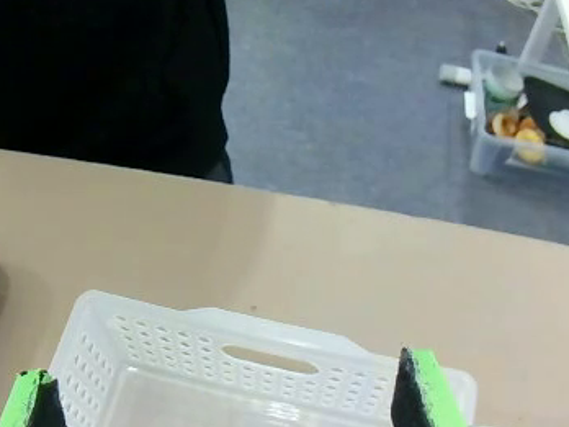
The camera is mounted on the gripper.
depth at the white basket at (x=234, y=373)	33.1 centimetres.
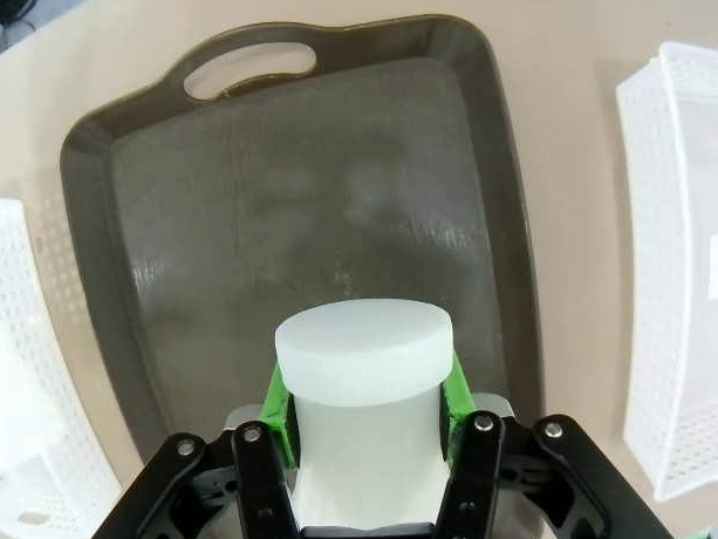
depth at the surface at (x=466, y=99)	23.4 centimetres.
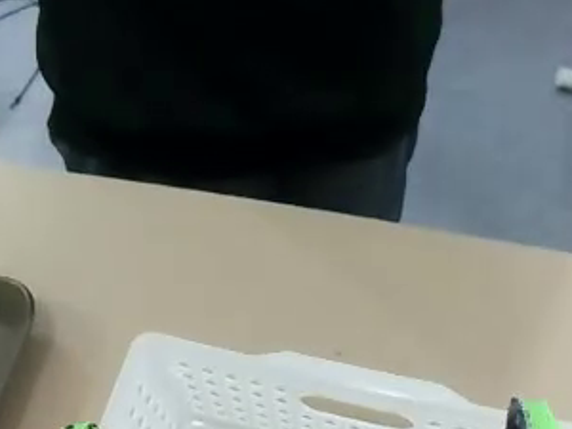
depth at the surface at (x=86, y=388)	37.6 centimetres.
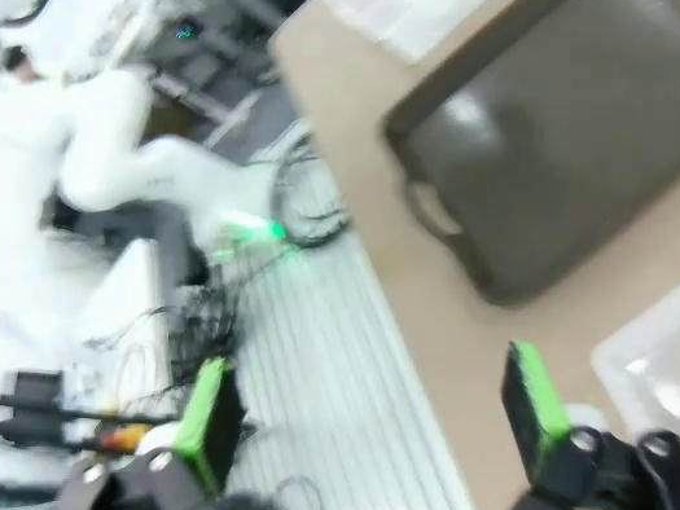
depth at the dark brown handled tray at (x=570, y=115)	41.3 centimetres.
